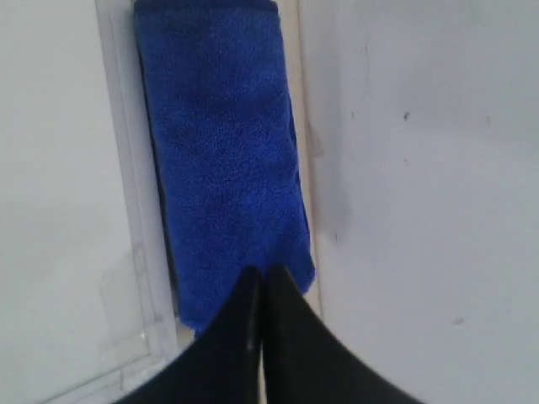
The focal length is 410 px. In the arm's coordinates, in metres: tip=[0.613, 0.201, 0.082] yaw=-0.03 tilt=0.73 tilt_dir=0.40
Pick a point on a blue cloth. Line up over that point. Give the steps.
Blue cloth: pixel (212, 54)
Going straight down, the gripper lands at: (142, 242)
Gap right in the picture ≈ 0.017 m
Gap up in the picture ≈ 0.081 m
Picture right, in the arm's axes = (cos(yaw), sin(yaw)) = (cos(-0.03), sin(-0.03)) = (1.000, -0.030)
Picture up, in the arm's axes = (-sin(yaw), cos(yaw)) = (0.030, 1.000)
Move = gap right * picture right + gap up * picture up = 0.017 * (1.000, -0.030) + 0.081 * (0.030, 1.000) = (0.019, 0.080) m
Target = tip + move = (0.613, 0.201) + (0.019, 0.080) = (0.632, 0.281) m
Length of the move = sqrt(0.019^2 + 0.080^2) = 0.082 m
Lined up before moving (within 0.02 m)? 0.082 >= 0.02, so no
